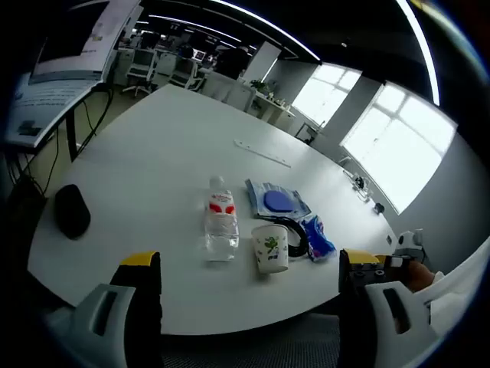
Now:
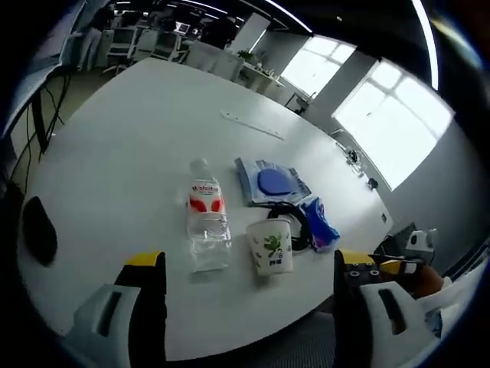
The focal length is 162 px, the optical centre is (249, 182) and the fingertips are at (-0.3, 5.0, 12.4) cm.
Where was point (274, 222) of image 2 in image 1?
[273, 226]
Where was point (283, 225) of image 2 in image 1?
[281, 230]
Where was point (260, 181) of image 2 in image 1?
[266, 199]
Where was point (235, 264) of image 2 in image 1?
[240, 259]
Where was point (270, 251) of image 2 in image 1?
[269, 248]
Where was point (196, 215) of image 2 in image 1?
[213, 215]
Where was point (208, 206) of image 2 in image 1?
[223, 209]
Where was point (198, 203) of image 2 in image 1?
[216, 206]
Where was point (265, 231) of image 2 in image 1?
[266, 233]
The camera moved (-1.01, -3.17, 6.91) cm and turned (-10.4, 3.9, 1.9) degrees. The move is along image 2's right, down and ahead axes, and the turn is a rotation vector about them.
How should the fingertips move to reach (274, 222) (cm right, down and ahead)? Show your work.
Same point in image 1: (273, 226)
Lens distortion: small
Without the rotation = (273, 226) rotated by (10.4, -3.9, -1.9) degrees = (262, 195)
Disparity in y = 195 - 222 = -27 px
Pixels from centre = 195 - 182 = 13 px
Depth = (focal length * move down - pixels from centre * move ahead) / disparity = (162 * (-3.17) - 13 * 6.91) / (-27) = (-513.54 - 89.83) / (-27) = -603.37 / (-27) = 22.3 cm
Right of the camera ≈ 3.5 cm
Down from the camera ≈ 5.8 cm
Offset = (right, down, depth) - fingertips = (3.5, 5.8, 22.3) - (-0.3, 5.0, 12.4) = (3.8, 0.8, 9.9) cm
If I closed now, would that point be between the fingertips? no
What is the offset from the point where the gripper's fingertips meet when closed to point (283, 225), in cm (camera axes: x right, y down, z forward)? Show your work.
Same point in image 1: (281, 230)
Lens distortion: small
Without the rotation = (281, 230) rotated by (10.4, -3.9, -1.9) degrees = (270, 198)
Disparity in y = 198 - 225 = -27 px
Pixels from centre = 198 - 182 = 16 px
Depth = (focal length * move down - pixels from centre * move ahead) / disparity = (162 * (-3.17) - 16 * 6.91) / (-27) = (-513.54 - 110.56) / (-27) = -624.1 / (-27) = 23.1 cm
Right of the camera ≈ 5.0 cm
Down from the camera ≈ 6.5 cm
Offset = (right, down, depth) - fingertips = (5.0, 6.5, 23.1) - (-0.3, 5.0, 12.4) = (5.3, 1.5, 10.7) cm
If I closed now, would that point be between the fingertips? no
